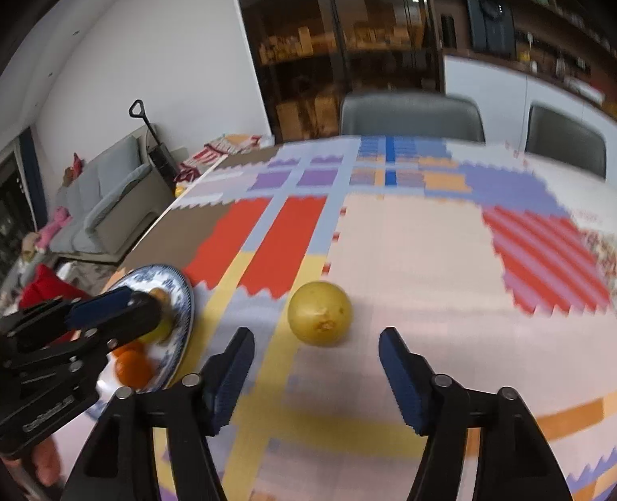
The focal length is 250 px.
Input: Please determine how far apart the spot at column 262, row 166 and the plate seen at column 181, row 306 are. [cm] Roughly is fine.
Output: 35
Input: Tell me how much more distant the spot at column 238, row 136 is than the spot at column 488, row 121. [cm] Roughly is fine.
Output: 74
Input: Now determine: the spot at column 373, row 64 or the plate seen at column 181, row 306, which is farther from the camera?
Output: spot at column 373, row 64
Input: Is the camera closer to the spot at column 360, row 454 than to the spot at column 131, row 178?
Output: Yes
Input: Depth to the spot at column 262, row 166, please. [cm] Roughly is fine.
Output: 49
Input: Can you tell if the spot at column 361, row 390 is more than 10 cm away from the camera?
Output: Yes
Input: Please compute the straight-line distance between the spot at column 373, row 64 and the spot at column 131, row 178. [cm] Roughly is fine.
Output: 178
